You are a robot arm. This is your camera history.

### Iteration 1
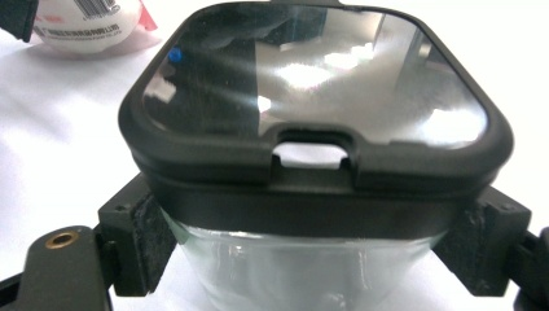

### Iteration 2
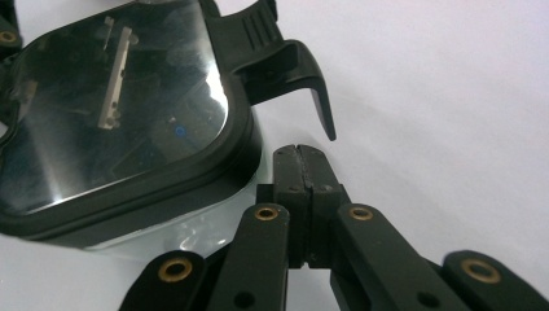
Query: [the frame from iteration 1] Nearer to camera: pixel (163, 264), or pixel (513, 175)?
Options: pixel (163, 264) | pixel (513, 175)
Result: pixel (163, 264)
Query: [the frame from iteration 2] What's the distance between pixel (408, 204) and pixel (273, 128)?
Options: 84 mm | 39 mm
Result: 84 mm

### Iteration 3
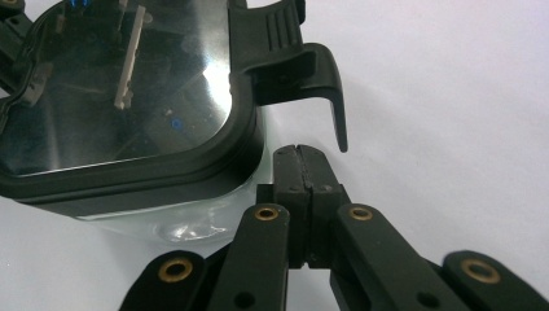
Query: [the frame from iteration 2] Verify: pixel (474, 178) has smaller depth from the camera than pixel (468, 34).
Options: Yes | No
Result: Yes
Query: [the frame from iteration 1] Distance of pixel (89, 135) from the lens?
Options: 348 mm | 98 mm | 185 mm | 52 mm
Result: 185 mm
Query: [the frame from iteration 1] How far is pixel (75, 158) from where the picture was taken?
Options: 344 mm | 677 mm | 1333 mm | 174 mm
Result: 174 mm
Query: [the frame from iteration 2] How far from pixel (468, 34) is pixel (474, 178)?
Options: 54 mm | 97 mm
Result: 97 mm
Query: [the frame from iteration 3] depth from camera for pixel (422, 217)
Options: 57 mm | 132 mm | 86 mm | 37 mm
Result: 132 mm
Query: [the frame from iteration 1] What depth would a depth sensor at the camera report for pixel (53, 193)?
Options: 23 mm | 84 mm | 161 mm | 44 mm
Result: 161 mm
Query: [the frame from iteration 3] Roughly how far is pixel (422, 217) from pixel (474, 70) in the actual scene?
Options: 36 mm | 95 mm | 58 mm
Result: 95 mm
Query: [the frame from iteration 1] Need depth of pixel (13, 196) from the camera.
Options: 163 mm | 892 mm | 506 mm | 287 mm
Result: 163 mm
